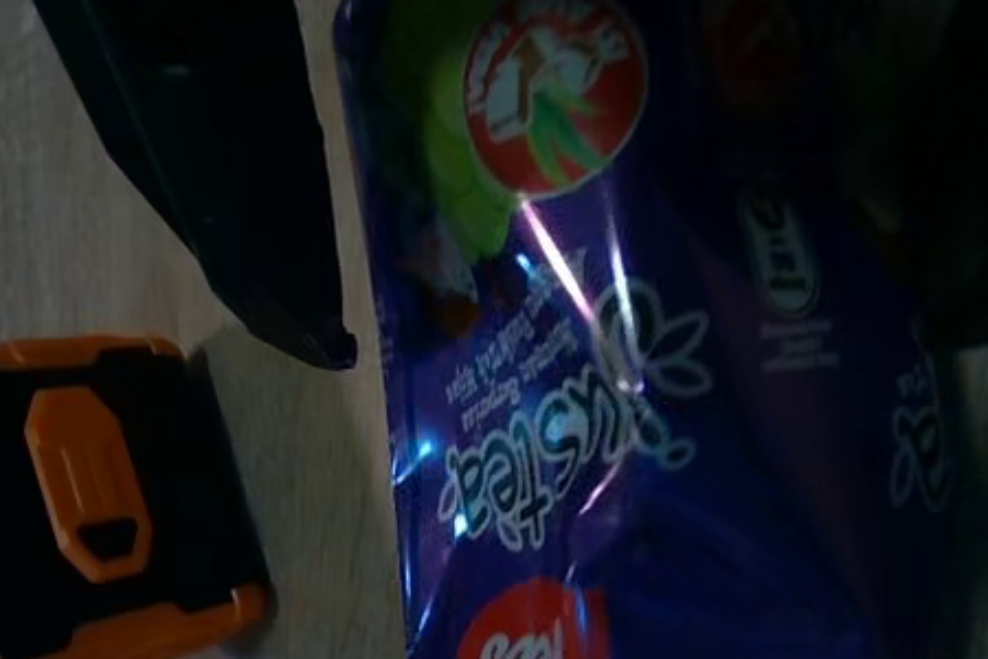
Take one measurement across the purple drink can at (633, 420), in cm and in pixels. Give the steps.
True size: about 5.8 cm
Edge pixels: (392, 449), (935, 386)
Size in pixels = sqrt((935 - 392)^2 + (449 - 386)^2) = 547 px
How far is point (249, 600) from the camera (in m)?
0.22
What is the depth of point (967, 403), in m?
0.09
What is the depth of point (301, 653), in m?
0.21
